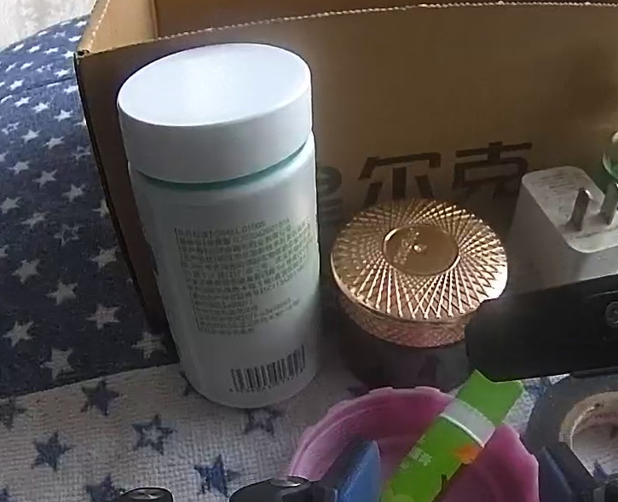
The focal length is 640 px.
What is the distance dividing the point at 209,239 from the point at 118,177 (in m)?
0.06

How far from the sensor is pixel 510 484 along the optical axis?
0.520 feet

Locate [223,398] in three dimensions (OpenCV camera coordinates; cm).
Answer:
(-2.9, 4.7, 20.3)

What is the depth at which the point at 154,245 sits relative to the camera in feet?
0.56

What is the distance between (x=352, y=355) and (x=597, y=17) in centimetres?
14.1

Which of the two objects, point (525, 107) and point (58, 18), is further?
point (58, 18)

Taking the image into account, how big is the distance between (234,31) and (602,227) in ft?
0.43

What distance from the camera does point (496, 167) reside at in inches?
8.96

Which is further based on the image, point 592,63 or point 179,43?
point 592,63

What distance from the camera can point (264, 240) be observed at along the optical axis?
0.541 feet

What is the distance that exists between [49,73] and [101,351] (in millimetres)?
299

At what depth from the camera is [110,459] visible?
19.3 centimetres

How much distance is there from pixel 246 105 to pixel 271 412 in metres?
0.10

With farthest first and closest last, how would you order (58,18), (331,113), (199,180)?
(58,18) → (331,113) → (199,180)

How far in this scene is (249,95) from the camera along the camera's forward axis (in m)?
0.15

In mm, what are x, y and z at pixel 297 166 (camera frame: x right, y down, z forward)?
(-3, -21, 161)

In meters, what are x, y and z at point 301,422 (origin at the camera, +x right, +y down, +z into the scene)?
(-0.004, 0.055, 0.203)

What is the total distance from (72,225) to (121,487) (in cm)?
14.6

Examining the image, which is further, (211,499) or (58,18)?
(58,18)

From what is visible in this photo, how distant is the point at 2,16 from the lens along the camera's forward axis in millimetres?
546

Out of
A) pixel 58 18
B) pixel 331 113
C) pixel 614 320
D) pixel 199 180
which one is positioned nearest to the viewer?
pixel 614 320

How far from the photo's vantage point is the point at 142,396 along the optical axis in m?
0.21

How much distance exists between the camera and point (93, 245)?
0.28 metres
